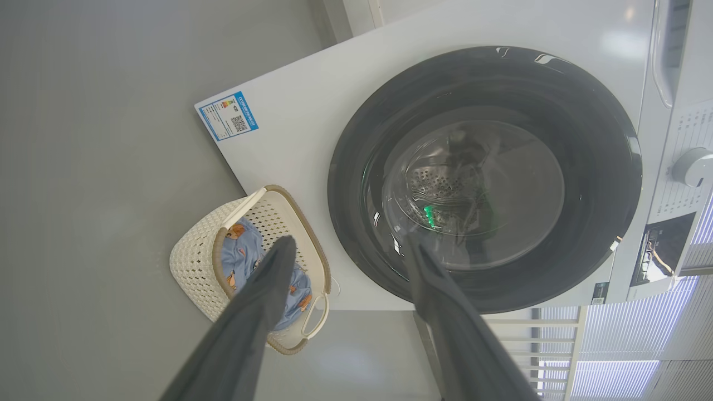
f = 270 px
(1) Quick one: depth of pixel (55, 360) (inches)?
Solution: 11.6 in.
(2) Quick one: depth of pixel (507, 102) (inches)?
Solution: 14.6 in.
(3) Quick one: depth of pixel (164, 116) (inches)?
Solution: 18.6 in.
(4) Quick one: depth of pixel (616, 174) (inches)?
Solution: 14.4 in.
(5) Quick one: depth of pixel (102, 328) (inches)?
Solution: 13.6 in.
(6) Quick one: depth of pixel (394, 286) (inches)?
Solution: 22.5 in.
